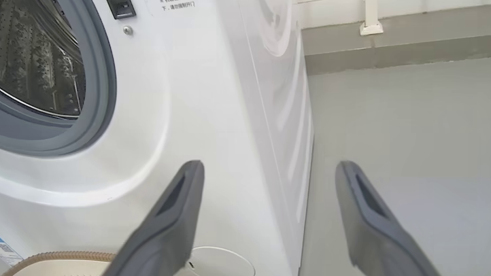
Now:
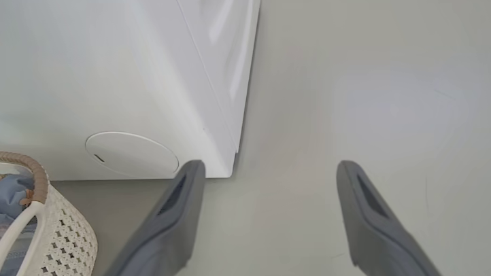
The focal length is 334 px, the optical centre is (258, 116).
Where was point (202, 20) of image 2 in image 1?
[284, 164]
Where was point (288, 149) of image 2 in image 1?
[343, 268]
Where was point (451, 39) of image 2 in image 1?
[481, 177]
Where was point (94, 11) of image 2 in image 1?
[230, 169]
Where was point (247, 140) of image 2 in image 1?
[308, 257]
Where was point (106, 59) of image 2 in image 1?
[227, 196]
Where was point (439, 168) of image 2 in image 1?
out of view
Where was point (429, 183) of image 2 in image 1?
out of view
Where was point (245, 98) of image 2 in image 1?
[305, 219]
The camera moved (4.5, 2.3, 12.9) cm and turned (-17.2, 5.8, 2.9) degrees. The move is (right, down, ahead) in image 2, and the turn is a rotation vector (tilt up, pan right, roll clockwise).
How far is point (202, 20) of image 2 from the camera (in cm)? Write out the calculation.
Same point in image 1: (284, 164)
Lens distortion: small
Corrected for the turn = (284, 164) rotated by (17.2, -5.8, -2.9) degrees = (250, 62)
Parallax in x = 250 - 202 = 48 px
Pixels from centre = 250 - 258 = -8 px
Depth = (focal length × move right - pixels from centre × move ahead) / parallax = (334 × 4.5 - (-8) × 12.9) / 48 = (1503 - (-103.2)) / 48 = 1606.2 / 48 = 33.5 cm
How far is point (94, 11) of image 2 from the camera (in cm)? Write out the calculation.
Same point in image 1: (230, 169)
Lens distortion: small
Corrected for the turn = (230, 169) rotated by (17.2, -5.8, -2.9) degrees = (196, 70)
Parallax in x = 196 - 94 = 102 px
Pixels from centre = 196 - 258 = -62 px
Depth = (focal length × move right - pixels from centre × move ahead) / parallax = (334 × 4.5 - (-62) × 12.9) / 102 = (1503 - (-799.8)) / 102 = 2302.8 / 102 = 22.6 cm
